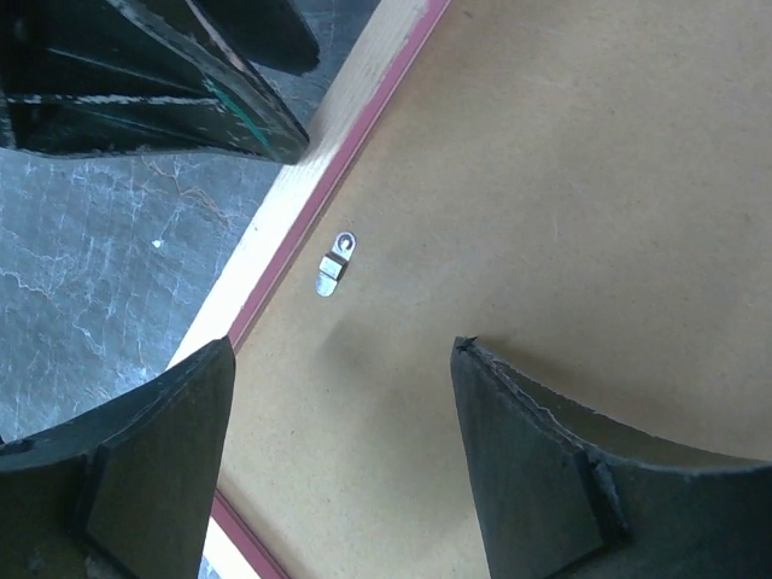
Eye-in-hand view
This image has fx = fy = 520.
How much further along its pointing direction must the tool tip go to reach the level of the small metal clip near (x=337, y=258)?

3.8 cm from the fingertips.

